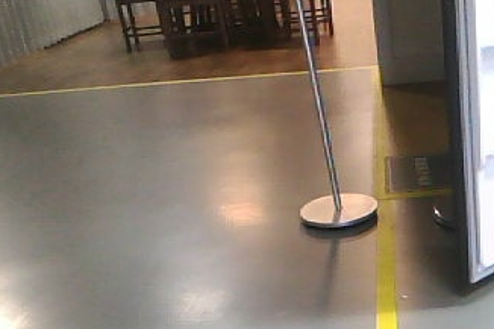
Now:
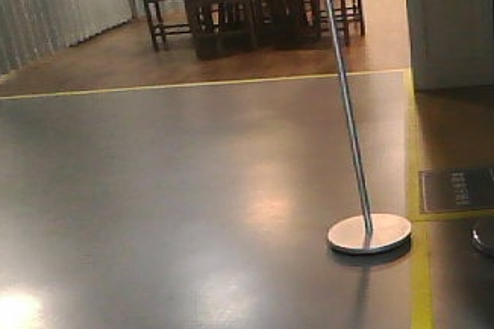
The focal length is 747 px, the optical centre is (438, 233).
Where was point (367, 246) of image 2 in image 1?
[336, 221]
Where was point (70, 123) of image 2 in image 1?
[48, 120]
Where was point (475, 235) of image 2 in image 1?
[435, 211]
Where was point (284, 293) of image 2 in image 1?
[260, 263]
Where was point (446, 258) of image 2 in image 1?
[408, 230]
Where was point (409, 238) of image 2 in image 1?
[375, 214]
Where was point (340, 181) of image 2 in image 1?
[310, 167]
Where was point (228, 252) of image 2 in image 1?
[207, 230]
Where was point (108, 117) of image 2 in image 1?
[85, 114]
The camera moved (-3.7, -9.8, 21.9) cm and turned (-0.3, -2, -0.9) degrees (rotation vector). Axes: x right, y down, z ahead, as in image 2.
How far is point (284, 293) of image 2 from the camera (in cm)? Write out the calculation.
Match in image 1: (260, 263)
Lens distortion: small
Without the rotation = (260, 263) rotated by (0.3, 2, 0.9) degrees = (287, 256)
Shift in y = 256 − 293 = -37 px
Pixels from centre = 256 − 233 = 23 px
Depth = (focal length × move down − pixels from centre × move ahead) ÷ shift = (747 × (-9.8) − 23 × 21.9) ÷ (-37) = (-7320.6 − 503.7) ÷ (-37) = -7824.3 ÷ (-37) = 211.5 cm
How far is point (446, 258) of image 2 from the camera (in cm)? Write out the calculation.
Match in image 1: (408, 230)
Lens distortion: small
Without the rotation = (408, 230) rotated by (0.3, 2, 0.9) degrees = (434, 226)
Shift in y = 226 − 258 = -32 px
Pixels from centre = 226 − 233 = -7 px
Depth = (focal length × move down − pixels from centre × move ahead) ÷ shift = (747 × (-9.8) − (-7) × 21.9) ÷ (-32) = (-7320.6 − (-153.3)) ÷ (-32) = -7167.3 ÷ (-32) = 224.0 cm
